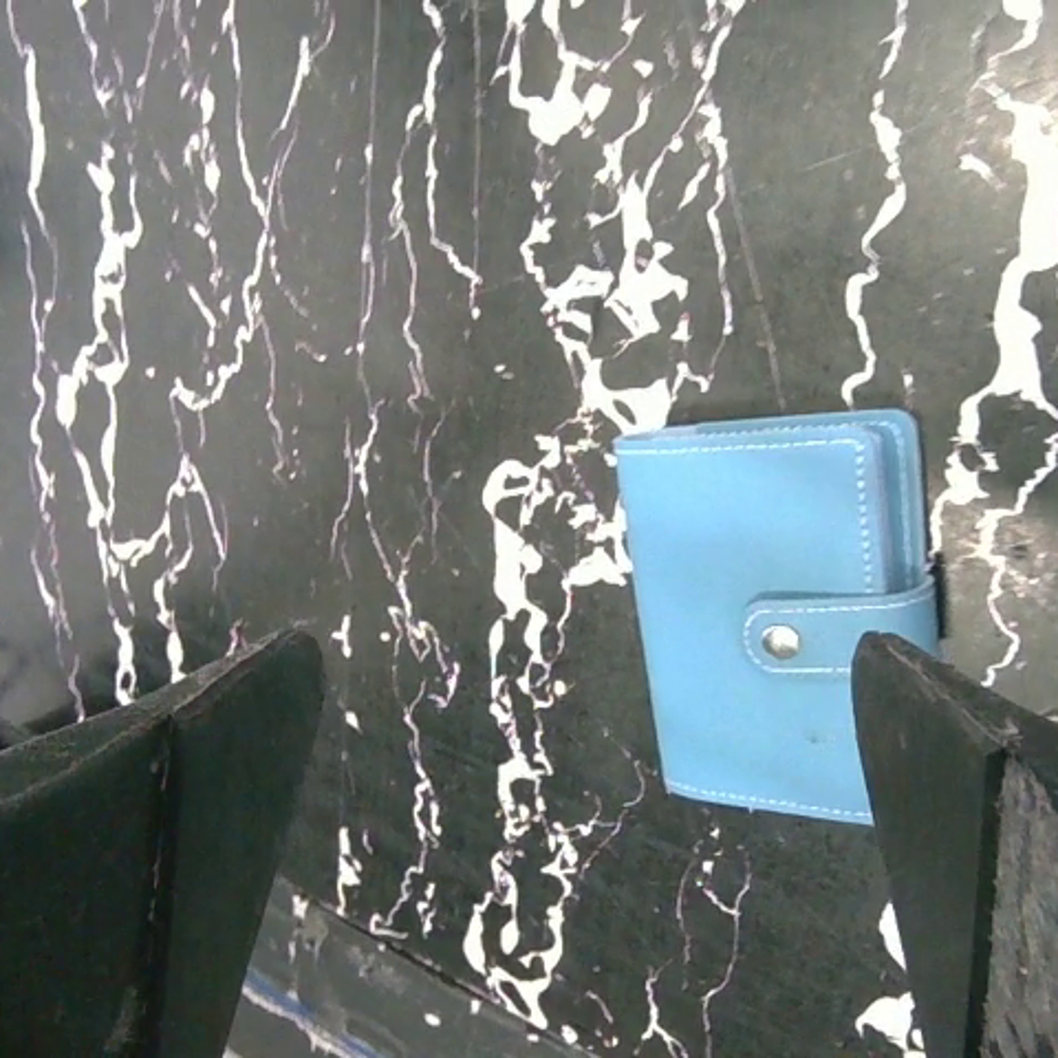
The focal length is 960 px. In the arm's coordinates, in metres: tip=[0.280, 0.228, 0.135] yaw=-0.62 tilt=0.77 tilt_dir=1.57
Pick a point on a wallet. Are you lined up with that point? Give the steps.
Wallet: at (774, 505)
Spot straight below the gripper: (793, 513)
Offset right in the picture ≈ -0.005 m
Offset up in the picture ≈ 0.002 m
Picture right, in the arm's axes = (cos(yaw), sin(yaw)) = (cos(-0.62), sin(-0.62)) = (0.814, -0.581)
Picture up, in the arm's axes = (-sin(yaw), cos(yaw)) = (0.581, 0.814)
Move = offset right × picture right + offset up × picture up = -0.005 × (0.814, -0.581) + 0.002 × (0.581, 0.814) = (-0.003, 0.005) m
Target = tip + move = (0.280, 0.228) + (-0.003, 0.005) = (0.277, 0.233) m
Distance to move = √((-0.003)² + 0.005²) = 0.006 m
Lined up (within 0.02 m)? 0.006 < 0.02, so yes
